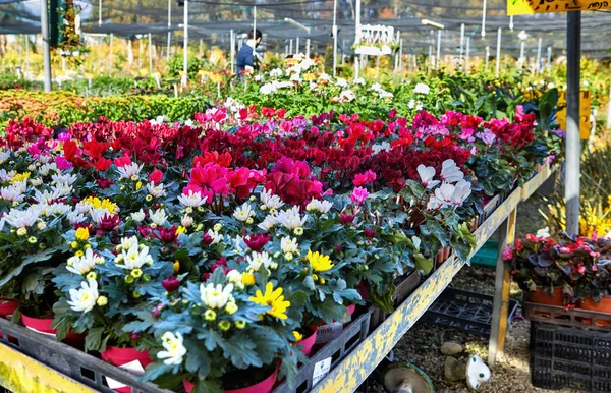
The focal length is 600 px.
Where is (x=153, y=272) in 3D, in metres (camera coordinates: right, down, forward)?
(-0.26, 0.13, 1.02)

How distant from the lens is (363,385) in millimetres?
2453

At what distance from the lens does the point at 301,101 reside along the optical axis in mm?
5207

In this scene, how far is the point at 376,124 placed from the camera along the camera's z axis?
2850mm

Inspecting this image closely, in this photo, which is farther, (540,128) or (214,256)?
(540,128)

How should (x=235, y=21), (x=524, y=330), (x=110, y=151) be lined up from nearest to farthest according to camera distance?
(x=110, y=151) < (x=524, y=330) < (x=235, y=21)

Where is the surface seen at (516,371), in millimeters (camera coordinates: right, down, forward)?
(1082, 894, 3062)

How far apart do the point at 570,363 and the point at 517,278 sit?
17.4 inches

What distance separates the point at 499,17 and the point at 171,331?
13.3 metres

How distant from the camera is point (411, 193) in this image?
158 cm

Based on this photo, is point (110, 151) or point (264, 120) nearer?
point (110, 151)

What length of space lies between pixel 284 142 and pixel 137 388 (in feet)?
5.36

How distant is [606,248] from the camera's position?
109 inches

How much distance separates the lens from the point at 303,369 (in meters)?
1.00

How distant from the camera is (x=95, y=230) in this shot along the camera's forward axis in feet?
4.24

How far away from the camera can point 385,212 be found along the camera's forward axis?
5.02 feet

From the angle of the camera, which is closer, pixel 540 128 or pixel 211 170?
pixel 211 170

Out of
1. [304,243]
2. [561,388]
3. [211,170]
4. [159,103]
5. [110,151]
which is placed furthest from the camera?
[159,103]

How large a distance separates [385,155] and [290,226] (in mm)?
826

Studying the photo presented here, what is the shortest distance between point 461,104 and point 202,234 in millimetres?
3983

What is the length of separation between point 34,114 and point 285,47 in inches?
723

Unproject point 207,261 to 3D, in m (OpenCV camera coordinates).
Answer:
(-0.19, 0.13, 1.17)

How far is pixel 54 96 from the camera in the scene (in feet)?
17.6
